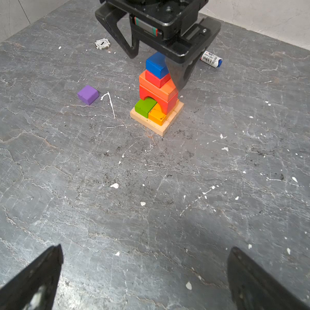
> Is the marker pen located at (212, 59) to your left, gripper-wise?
no
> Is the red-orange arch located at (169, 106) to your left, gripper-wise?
no
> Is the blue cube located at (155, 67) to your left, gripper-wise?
no
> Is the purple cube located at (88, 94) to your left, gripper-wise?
yes
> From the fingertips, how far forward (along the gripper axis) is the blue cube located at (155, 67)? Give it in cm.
21.1 cm
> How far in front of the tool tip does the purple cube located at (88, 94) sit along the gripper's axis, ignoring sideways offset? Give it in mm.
299 mm
